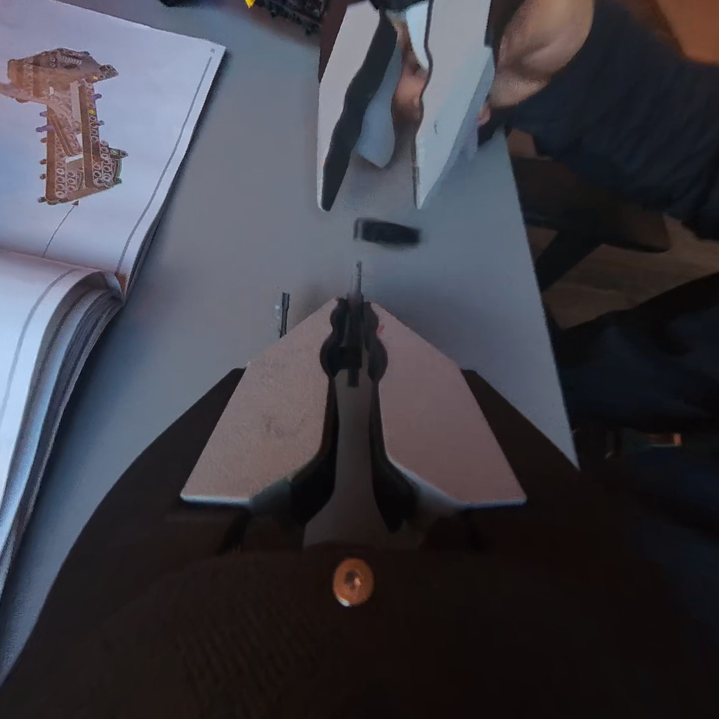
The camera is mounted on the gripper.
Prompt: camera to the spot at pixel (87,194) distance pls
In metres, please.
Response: Approx. 0.165m

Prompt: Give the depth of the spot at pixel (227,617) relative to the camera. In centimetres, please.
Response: Approx. 4.9cm

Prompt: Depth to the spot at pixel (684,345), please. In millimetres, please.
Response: Approx. 237mm

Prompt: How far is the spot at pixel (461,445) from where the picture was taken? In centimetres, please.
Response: Approx. 7.6cm

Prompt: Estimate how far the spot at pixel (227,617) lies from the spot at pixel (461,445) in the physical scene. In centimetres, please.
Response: Approx. 5.0cm

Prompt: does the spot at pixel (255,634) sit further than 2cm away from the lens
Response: Yes

